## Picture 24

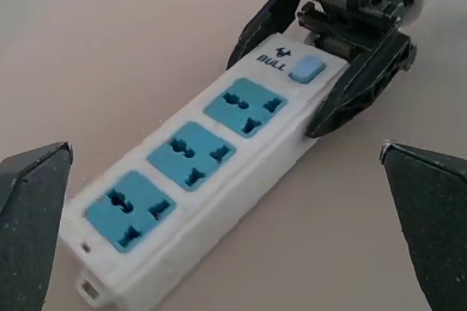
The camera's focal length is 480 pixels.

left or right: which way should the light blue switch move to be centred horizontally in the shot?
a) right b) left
b)
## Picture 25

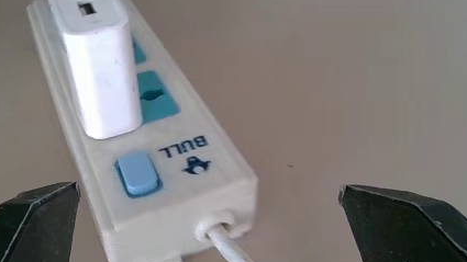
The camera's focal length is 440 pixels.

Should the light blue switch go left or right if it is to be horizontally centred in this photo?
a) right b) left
a)
